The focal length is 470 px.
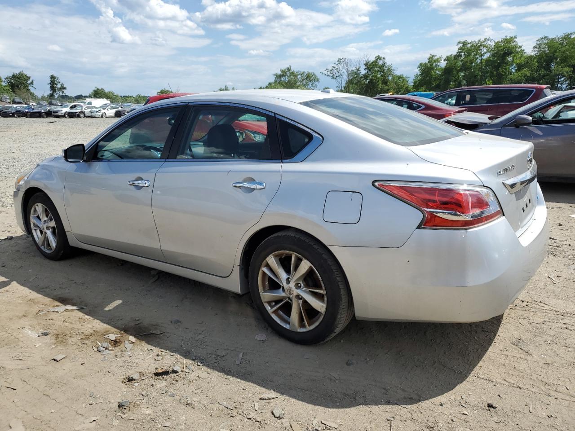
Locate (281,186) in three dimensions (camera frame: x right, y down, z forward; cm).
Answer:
(-4, -18, 296)

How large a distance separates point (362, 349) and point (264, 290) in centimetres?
75

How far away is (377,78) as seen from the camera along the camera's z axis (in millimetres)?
46438

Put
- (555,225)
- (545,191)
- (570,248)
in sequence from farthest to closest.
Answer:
1. (545,191)
2. (555,225)
3. (570,248)

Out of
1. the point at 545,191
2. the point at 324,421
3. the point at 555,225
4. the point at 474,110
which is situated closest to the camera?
the point at 324,421

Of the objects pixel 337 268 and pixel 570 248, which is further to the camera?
pixel 570 248

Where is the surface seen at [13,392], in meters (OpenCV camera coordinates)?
(-1.60, 1.03, 2.75)

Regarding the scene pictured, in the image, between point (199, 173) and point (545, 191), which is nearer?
point (199, 173)

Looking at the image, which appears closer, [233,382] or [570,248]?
[233,382]

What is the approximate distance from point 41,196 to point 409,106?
10249mm

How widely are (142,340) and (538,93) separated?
39.3 ft

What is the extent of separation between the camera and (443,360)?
9.52 feet

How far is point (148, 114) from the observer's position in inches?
157

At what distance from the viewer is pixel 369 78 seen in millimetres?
46875

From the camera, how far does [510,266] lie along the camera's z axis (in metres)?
2.56

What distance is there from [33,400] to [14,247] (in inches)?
127

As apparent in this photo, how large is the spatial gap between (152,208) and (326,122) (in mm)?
1556

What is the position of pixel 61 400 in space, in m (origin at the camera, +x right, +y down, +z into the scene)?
(-1.28, 1.04, 2.66)

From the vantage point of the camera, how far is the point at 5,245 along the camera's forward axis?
17.9ft

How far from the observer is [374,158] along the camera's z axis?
9.02 feet

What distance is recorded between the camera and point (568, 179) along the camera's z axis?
6.90 m

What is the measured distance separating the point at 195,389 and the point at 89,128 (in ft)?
94.3

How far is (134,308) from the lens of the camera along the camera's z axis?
380cm
